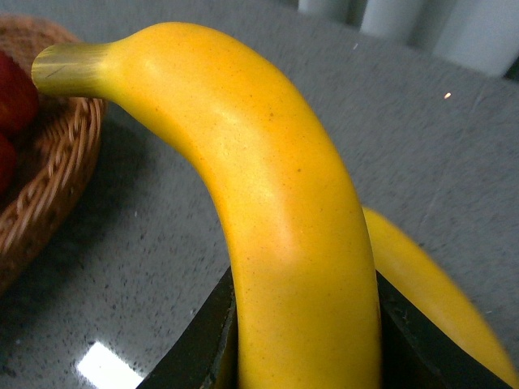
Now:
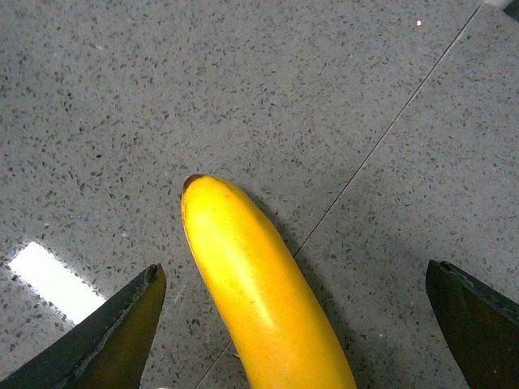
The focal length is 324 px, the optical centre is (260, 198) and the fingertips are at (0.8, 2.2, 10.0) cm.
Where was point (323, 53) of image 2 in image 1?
[389, 126]
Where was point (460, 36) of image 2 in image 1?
[478, 99]
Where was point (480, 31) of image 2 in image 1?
[491, 93]
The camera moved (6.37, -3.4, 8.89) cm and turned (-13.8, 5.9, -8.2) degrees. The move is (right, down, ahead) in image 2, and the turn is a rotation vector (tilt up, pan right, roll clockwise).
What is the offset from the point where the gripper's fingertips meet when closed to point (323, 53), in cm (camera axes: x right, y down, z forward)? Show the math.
Same point in image 1: (389, 126)
Lens distortion: small
Without the rotation = (389, 126) rotated by (13.8, -5.9, 8.2) degrees = (375, 61)
Shift in x = 375 - 323 = 52 px
Pixels from centre = 375 - 260 = 115 px
Depth = (focal length * move right - pixels from centre * move ahead) / shift = (324 * 6.37 - 115 * 8.89) / 52 = (2063.88 - 1022.35) / 52 = 1041.53 / 52 = 20.0 cm
Right of the camera = (x - centre x) * depth / focal length = (323 - 260) * 20.0 / 324 = 3.9 cm
Down from the camera = (y - centre y) * depth / focal length = (53 - 198) * 20.0 / 324 = -9.0 cm
From the fingertips = (right, down, depth) - fingertips = (3.9, -9.0, 20.0) - (0.8, 2.2, 10.0) = (3.1, -11.2, 10.0) cm
Is that point where the fingertips would close? no
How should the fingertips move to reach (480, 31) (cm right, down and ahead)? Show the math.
Same point in image 1: (491, 93)
Lens distortion: small
Without the rotation = (491, 93) rotated by (13.8, -5.9, 8.2) degrees = (482, 44)
Shift in y = 44 - 31 = 13 px
Pixels from centre = 44 - 198 = -154 px
Depth = (focal length * move down - pixels from centre * move ahead) / shift = (324 * (-3.4) - (-154) * 8.89) / 13 = (-1101.6 - (-1369.06)) / 13 = 267.46 / 13 = 20.6 cm
Right of the camera: about 14.2 cm
Down from the camera: about -10.8 cm
From the fingertips = (right, down, depth) - fingertips = (14.2, -10.8, 20.6) - (0.8, 2.2, 10.0) = (13.4, -13.0, 10.6) cm
Is that point where the fingertips would close? no
